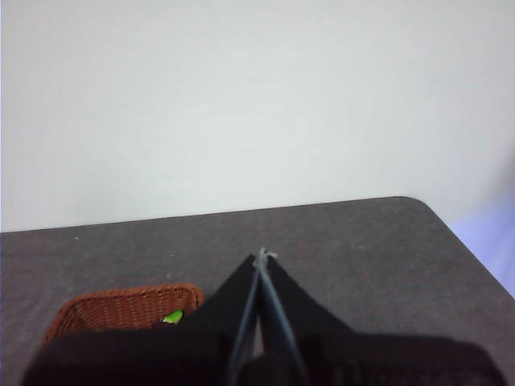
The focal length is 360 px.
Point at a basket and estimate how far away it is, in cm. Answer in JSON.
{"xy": [121, 310], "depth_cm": 52.1}
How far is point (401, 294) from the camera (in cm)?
57.7
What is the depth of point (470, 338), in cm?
50.3
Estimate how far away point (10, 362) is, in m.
0.50
